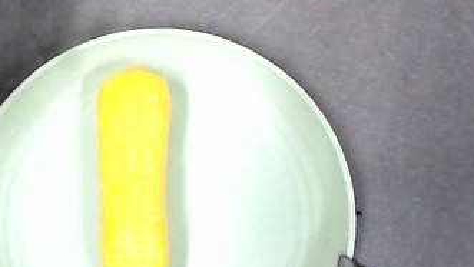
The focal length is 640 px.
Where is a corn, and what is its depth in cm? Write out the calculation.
Position in the image: (135, 98)
Opposite edges: (102, 198), (165, 198)
Size in the image = 165 - 102 = 63 px
Physical size: about 3.1 cm
Depth = focal length * physical size / size in the image = 640 * 3.1 / 63 = 31.5 cm
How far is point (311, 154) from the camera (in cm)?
34.5
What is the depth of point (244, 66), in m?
0.354
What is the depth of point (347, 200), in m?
0.327
